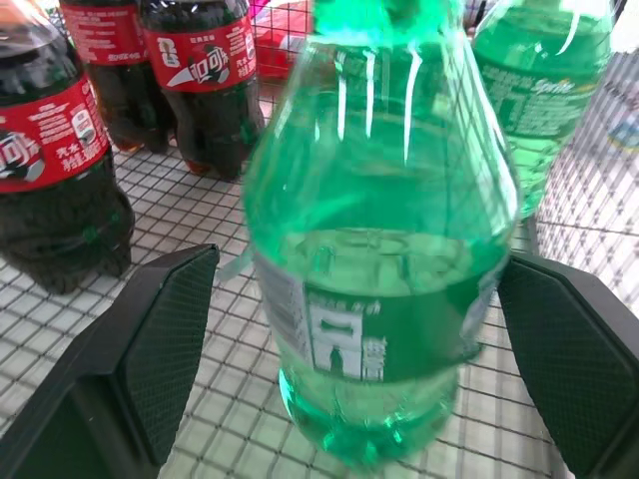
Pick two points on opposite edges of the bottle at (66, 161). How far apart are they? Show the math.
True size ≈ 12.6 cm
Edge pixels: (66, 40), (66, 292)
Size in the image = 292 - 40 = 252 px
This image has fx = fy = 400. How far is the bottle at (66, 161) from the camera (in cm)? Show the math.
Depth = focal length · true size / size in the image = 400 · 12.6 / 252 = 20.0 cm
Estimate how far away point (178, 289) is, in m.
0.074
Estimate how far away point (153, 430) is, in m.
0.064
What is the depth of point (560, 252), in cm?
23.2
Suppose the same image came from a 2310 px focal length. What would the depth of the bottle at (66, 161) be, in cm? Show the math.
Depth = focal length · true size / size in the image = 2310 · 12.6 / 252 = 115.5 cm
